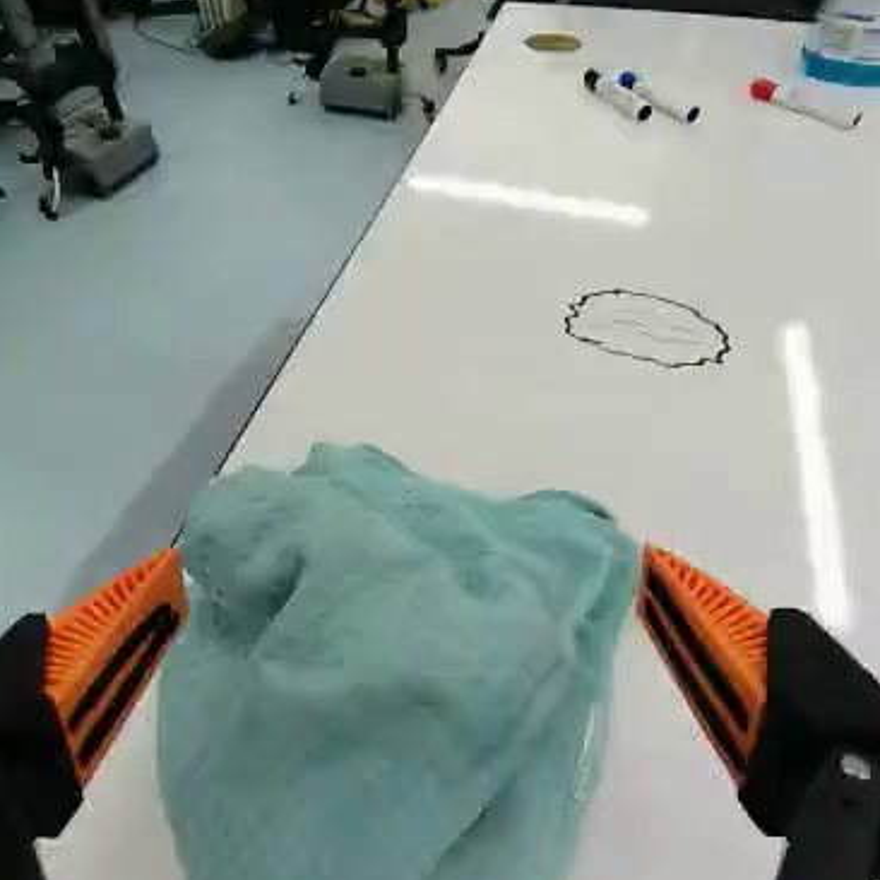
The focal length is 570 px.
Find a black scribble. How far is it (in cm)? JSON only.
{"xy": [645, 330], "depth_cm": 37.9}
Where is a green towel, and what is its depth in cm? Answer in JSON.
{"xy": [376, 729], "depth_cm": 16.1}
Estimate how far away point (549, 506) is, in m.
0.247
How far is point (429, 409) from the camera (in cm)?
33.0
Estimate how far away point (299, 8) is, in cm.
297.4
